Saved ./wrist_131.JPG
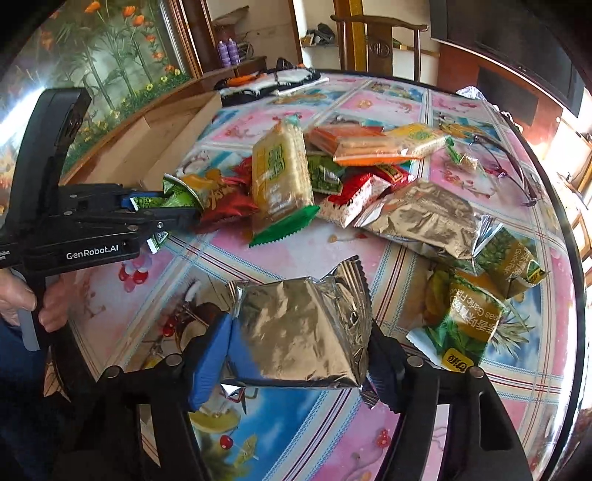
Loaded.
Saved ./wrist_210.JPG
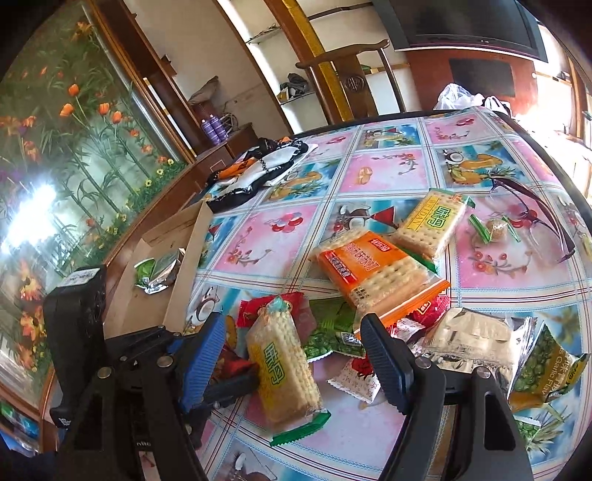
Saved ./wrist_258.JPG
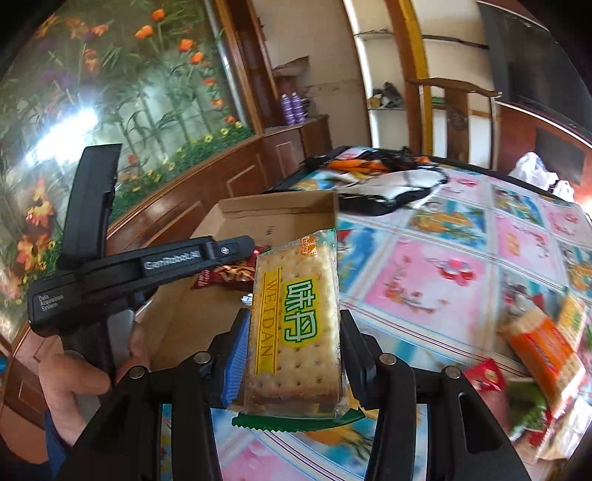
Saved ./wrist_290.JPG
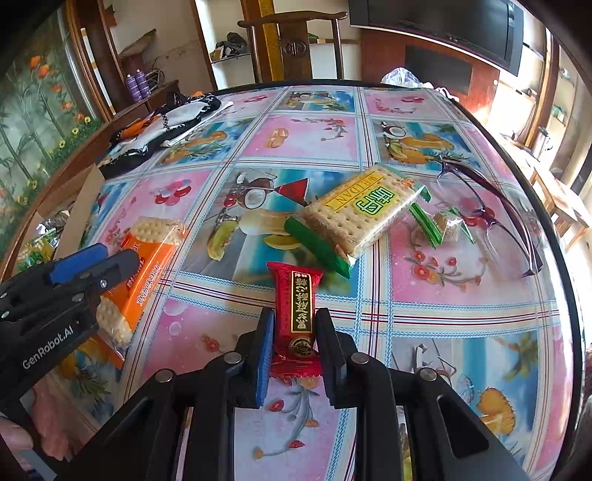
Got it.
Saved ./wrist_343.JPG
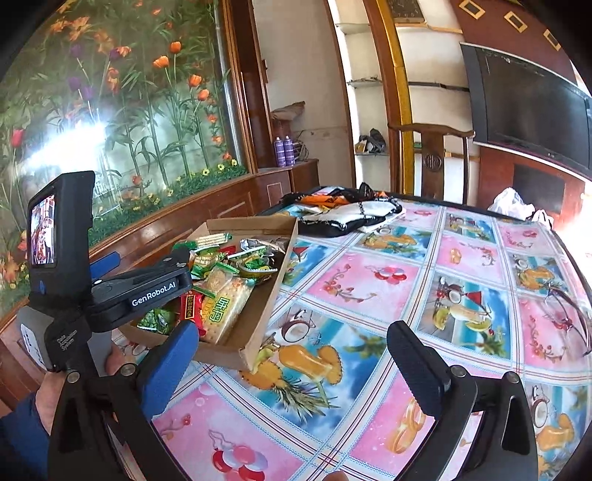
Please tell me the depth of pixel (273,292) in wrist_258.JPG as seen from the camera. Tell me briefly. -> Roughly 0.119m.
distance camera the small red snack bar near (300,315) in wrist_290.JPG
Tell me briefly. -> Depth: 0.115m.
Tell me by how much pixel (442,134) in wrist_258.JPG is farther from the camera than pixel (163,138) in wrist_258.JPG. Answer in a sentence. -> Pixel (442,134) in wrist_258.JPG sits 0.193m further back.
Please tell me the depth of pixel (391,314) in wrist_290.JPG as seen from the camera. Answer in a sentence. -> I'd estimate 0.125m.
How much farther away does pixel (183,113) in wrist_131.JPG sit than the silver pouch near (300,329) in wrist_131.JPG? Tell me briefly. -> Roughly 0.293m.
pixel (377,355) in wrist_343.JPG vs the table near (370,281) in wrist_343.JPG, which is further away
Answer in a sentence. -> My answer is the table near (370,281) in wrist_343.JPG.
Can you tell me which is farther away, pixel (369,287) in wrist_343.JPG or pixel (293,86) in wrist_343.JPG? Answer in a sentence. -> The farther one is pixel (293,86) in wrist_343.JPG.
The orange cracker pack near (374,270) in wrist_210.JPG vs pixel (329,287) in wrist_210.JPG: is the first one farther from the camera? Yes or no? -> No
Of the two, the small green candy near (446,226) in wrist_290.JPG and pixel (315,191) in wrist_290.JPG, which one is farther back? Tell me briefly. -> Pixel (315,191) in wrist_290.JPG, I'd say.
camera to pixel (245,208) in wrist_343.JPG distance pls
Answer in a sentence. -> I'd estimate 1.441m.
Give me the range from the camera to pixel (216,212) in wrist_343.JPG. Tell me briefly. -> Approximately 1.257m.
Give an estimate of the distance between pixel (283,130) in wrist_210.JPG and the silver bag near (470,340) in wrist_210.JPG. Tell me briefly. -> Around 1.794m, point to point.
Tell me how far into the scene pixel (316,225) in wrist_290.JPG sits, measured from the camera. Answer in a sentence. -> The camera is 0.148m from pixel (316,225) in wrist_290.JPG.
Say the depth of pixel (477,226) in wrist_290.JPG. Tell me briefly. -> Roughly 0.146m.
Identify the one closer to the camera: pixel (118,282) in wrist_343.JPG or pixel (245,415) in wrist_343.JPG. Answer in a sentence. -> Pretty sure it's pixel (118,282) in wrist_343.JPG.
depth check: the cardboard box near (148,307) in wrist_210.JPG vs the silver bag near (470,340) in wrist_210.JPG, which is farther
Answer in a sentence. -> My answer is the cardboard box.
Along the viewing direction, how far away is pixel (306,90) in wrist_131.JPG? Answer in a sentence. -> That's 0.391m.
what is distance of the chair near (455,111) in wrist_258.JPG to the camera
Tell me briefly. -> 0.654m.
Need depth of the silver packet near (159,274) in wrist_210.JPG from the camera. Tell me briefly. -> 0.318m or so.
